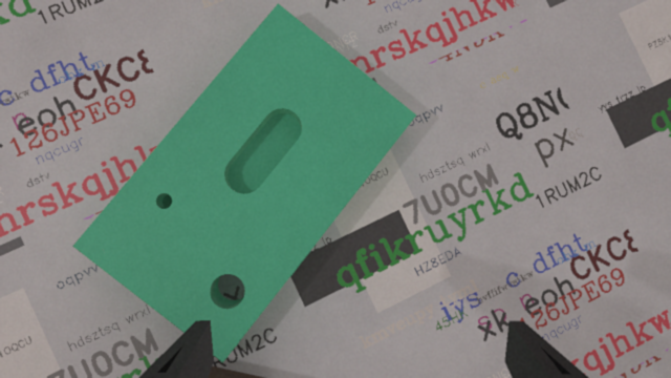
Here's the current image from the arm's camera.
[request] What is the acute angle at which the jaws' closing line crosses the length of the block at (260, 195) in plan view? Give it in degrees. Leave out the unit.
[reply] 52
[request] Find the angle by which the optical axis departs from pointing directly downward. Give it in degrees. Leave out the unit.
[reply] 6
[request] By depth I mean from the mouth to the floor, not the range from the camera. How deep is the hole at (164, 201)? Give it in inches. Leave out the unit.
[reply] 0.5
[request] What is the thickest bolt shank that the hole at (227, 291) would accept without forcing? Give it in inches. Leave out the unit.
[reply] 0.7
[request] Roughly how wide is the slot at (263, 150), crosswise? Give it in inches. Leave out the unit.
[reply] 0.8
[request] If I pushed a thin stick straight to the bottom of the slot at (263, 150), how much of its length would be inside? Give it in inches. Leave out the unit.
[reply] 0.5
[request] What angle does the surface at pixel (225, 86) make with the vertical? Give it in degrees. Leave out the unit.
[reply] 90
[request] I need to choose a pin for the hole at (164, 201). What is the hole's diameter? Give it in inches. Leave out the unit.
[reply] 0.3
